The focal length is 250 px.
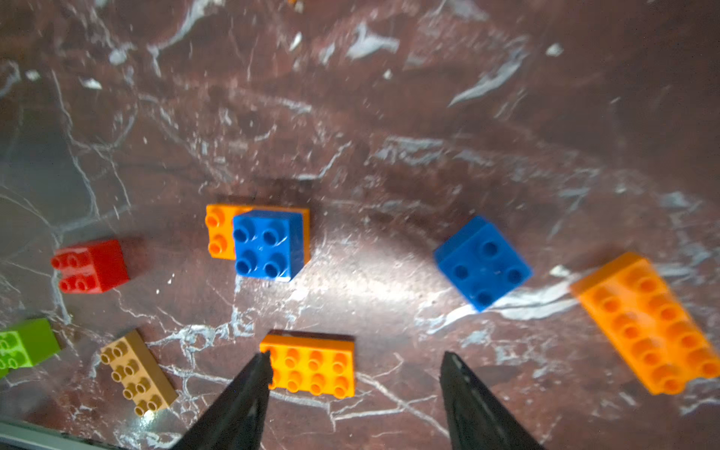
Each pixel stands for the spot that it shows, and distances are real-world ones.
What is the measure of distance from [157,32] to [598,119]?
240mm

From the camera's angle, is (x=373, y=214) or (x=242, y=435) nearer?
(x=242, y=435)

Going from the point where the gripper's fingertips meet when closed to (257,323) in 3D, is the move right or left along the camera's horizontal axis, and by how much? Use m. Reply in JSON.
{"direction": "left", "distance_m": 0.069}

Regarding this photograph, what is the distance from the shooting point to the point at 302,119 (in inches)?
5.65

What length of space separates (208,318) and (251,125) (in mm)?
136

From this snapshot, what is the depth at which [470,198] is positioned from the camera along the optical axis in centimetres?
13.6

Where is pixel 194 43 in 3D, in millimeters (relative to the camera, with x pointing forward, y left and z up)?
(146, 92, 96)

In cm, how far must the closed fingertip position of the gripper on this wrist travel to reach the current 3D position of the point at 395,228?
7.3

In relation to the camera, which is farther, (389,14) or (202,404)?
(202,404)

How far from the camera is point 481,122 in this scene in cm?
12.7

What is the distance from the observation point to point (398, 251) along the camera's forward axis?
0.490 feet

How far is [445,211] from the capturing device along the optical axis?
139 mm

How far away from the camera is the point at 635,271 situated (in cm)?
12.0

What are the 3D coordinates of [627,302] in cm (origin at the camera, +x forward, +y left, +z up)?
(12.2, -13.3, -3.7)

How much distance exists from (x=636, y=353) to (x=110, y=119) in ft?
1.086

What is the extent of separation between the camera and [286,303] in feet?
0.565

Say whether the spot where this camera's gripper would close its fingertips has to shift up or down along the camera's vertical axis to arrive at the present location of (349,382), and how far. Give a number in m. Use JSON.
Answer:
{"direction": "down", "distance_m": 0.047}

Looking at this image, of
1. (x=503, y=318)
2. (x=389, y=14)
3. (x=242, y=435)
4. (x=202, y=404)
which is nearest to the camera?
(x=242, y=435)

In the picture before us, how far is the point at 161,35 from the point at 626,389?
32.7cm

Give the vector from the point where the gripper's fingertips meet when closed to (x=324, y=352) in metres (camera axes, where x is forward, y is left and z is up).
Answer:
(0.068, 0.020, -0.029)

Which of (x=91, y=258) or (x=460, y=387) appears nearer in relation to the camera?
(x=460, y=387)

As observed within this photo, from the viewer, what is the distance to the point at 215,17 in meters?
0.141

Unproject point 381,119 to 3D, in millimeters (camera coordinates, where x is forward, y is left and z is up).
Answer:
(136, -15, 50)

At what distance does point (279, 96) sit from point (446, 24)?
92 millimetres

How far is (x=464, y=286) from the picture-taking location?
0.407 ft

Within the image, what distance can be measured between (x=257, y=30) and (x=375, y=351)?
0.191 metres

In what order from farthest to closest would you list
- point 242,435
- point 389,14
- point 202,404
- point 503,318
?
point 202,404 → point 503,318 → point 389,14 → point 242,435
